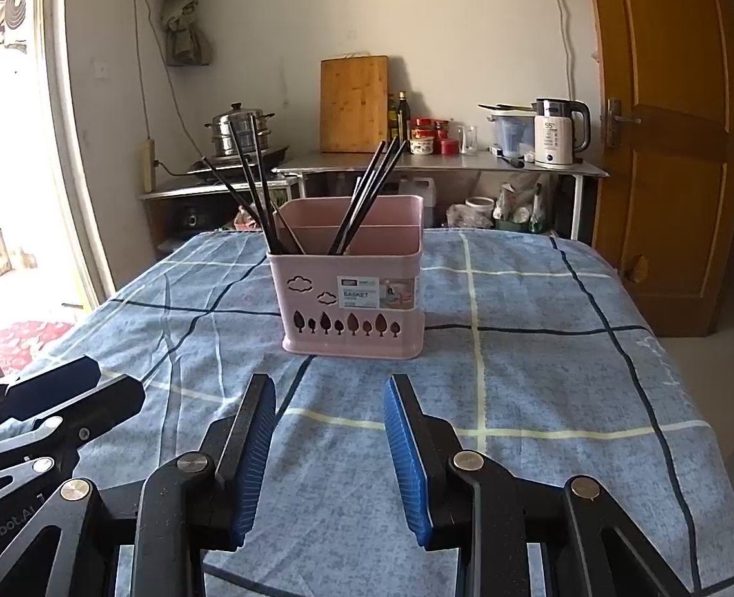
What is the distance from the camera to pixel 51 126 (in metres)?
1.04

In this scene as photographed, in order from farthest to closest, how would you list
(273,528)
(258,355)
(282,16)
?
(282,16) → (258,355) → (273,528)

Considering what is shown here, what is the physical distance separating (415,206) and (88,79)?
1.51 meters

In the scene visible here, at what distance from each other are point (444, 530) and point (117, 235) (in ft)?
5.65

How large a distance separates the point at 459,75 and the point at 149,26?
1424 mm

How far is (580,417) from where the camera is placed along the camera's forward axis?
29.2 centimetres

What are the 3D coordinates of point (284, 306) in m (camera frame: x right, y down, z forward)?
(-0.083, 0.008, 0.396)

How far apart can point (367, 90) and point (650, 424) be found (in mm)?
1646

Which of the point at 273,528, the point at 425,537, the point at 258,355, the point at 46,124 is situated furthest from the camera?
the point at 46,124

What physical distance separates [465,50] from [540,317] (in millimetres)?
1495

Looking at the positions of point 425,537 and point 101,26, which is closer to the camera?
point 425,537

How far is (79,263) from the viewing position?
133.7cm

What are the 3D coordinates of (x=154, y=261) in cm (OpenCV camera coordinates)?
(-97.2, -16.9, 163.6)

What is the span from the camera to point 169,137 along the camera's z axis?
1592 millimetres

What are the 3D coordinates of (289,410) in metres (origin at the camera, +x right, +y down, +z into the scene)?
(-0.065, 0.098, 0.331)

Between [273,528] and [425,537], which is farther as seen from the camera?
[273,528]

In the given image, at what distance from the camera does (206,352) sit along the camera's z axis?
1.345ft

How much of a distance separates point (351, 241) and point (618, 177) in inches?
53.45

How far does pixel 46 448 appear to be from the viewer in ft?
0.31

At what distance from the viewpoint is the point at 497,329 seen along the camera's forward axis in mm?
423

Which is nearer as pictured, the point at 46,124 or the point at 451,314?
the point at 451,314

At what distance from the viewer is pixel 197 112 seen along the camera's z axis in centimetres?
175.0

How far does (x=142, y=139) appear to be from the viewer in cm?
142.8
